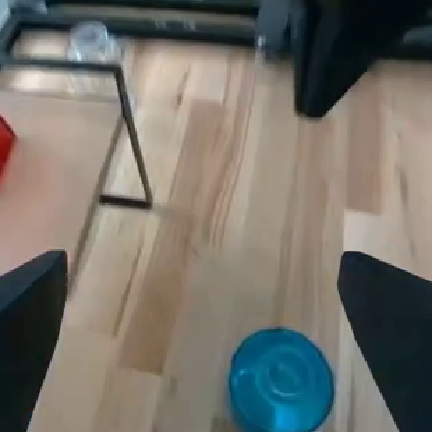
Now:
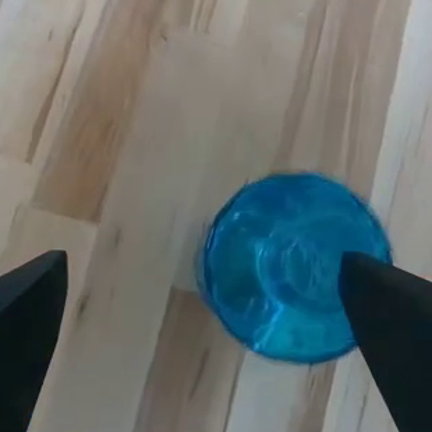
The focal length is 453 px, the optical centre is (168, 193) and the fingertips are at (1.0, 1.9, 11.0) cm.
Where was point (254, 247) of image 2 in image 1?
[255, 371]
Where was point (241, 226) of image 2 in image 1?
[247, 358]
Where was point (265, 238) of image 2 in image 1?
[260, 365]
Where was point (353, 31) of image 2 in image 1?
[311, 238]
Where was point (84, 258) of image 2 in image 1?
[154, 399]
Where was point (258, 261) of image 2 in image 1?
[258, 380]
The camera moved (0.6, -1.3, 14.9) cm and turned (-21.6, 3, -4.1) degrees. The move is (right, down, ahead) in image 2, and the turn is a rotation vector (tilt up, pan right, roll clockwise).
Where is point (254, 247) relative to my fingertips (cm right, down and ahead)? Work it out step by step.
In image 1: (255, 371)
Lens distortion: too large to triangulate
Estimated depth ≈ 13.6 cm
Right of the camera = (x - centre x) × depth / focal length = (254 - 168) × 13.6 / 453 = 2.6 cm
Down from the camera = (y - centre y) × depth / focal length = (247 - 193) × 13.6 / 453 = 1.6 cm
From the fingertips = (right, down, depth) - fingertips = (2.6, 1.6, 13.6) - (1.0, 1.9, 11.0) = (1.6, -0.3, 2.6) cm
Between the fingers? no
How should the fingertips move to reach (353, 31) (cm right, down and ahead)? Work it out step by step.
In image 1: (311, 238)
Lens distortion: small
With the camera's turn undone = (311, 238) rotated by (21.6, -3, 4.1) degrees = (292, 74)
Disparity in x = 292 - 353 = -61 px
Pixels from centre = 292 - 168 = 124 px
Depth = (focal length × move right - pixels from centre × move ahead) / disparity = (453 × 0.6 - 124 × 14.9) / (-61) = (271.8 - 1847.6) / (-61) = -1575.8 / (-61) = 25.8 cm
Right of the camera = (x - centre x) × depth / focal length = (353 - 168) × 25.8 / 453 = 10.5 cm
Down from the camera = (y - centre y) × depth / focal length = (31 - 193) × 25.8 / 453 = -9.2 cm
From the fingertips = (right, down, depth) - fingertips = (10.5, -9.2, 25.8) - (1.0, 1.9, 11.0) = (9.5, -11.1, 14.8) cm
Between the fingers? no
